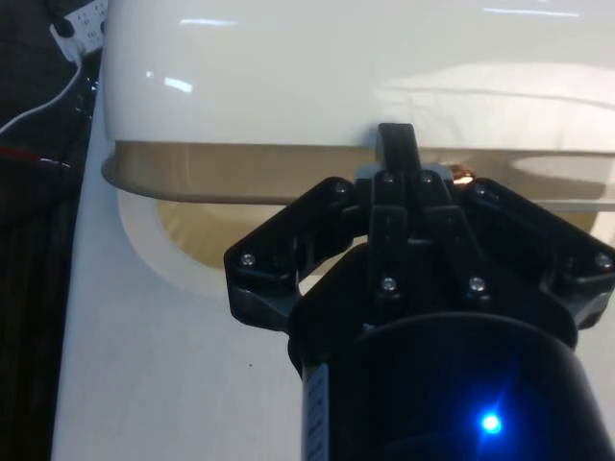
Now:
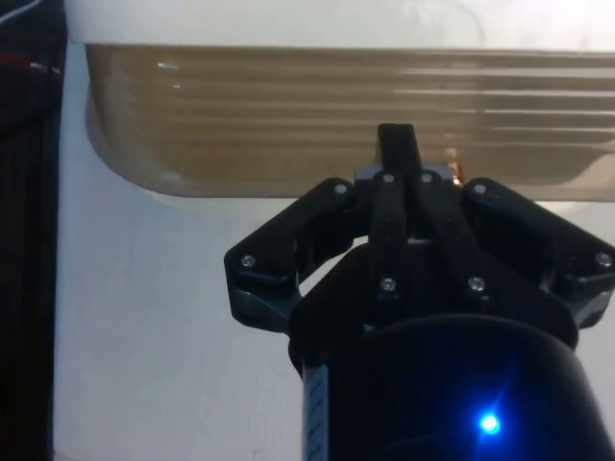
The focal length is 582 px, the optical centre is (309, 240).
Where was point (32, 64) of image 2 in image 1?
[42, 159]
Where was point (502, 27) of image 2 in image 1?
[488, 113]
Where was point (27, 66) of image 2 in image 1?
[37, 161]
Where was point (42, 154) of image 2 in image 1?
[48, 244]
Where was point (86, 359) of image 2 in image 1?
[89, 444]
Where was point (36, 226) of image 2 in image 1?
[37, 315]
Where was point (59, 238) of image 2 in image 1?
[69, 319]
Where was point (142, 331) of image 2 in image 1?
[146, 414]
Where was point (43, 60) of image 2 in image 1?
[53, 156]
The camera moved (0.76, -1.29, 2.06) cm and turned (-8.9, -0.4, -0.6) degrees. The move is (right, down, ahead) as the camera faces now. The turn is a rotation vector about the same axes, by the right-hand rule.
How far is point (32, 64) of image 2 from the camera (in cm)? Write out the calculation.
Same point in image 1: (42, 159)
Lens distortion: small
Corrected for the turn = (42, 159) rotated by (8.9, 0.4, 0.6) degrees = (39, 62)
Parallax in x = 39 - 32 = 7 px, too small to triangulate
Depth ≈ 126.5 cm
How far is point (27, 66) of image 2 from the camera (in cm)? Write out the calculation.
Same point in image 1: (37, 161)
Lens distortion: small
Corrected for the turn = (37, 161) rotated by (8.9, 0.4, 0.6) degrees = (34, 64)
Parallax in x = 34 - 27 = 7 px, too small to triangulate
Depth ≈ 126.6 cm
